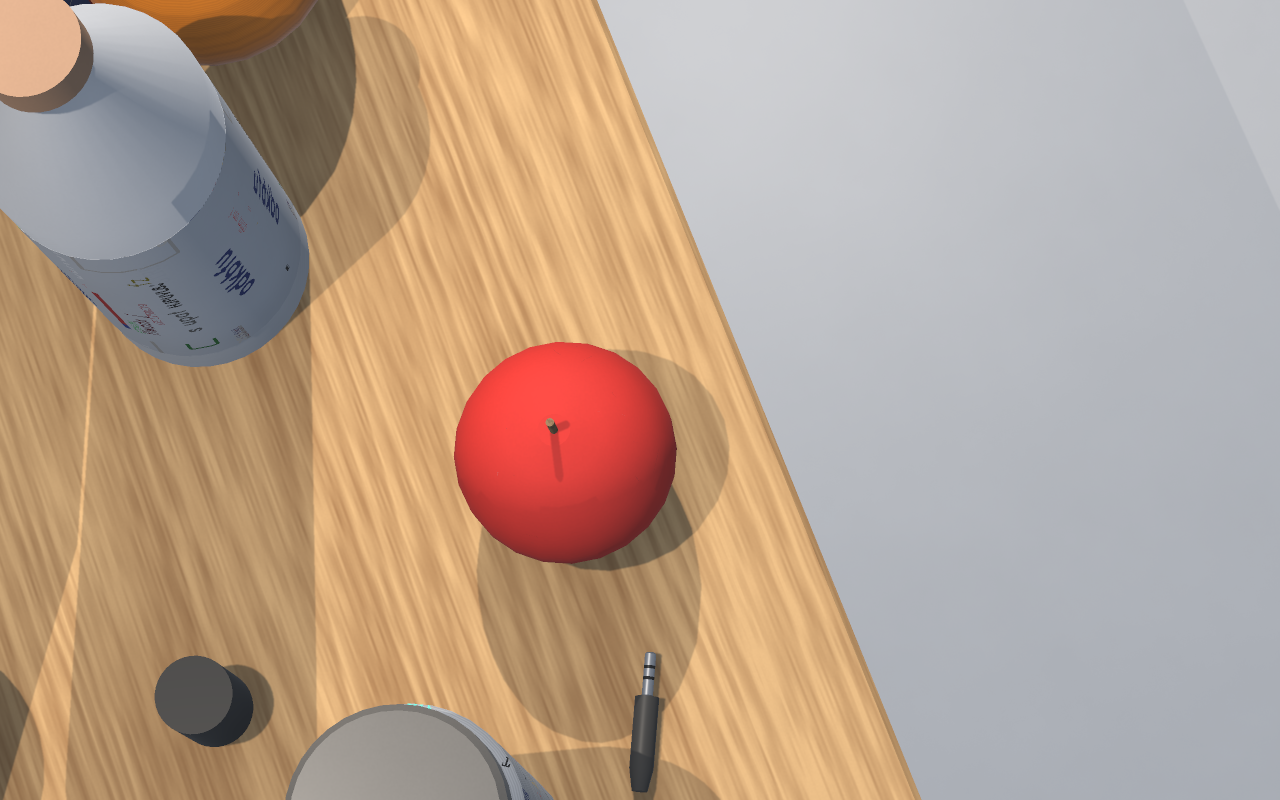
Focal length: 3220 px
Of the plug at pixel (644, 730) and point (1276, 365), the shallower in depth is the plug at pixel (644, 730).
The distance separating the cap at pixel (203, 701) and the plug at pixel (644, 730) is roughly 135 mm.
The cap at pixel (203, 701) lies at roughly 983 mm from the camera.
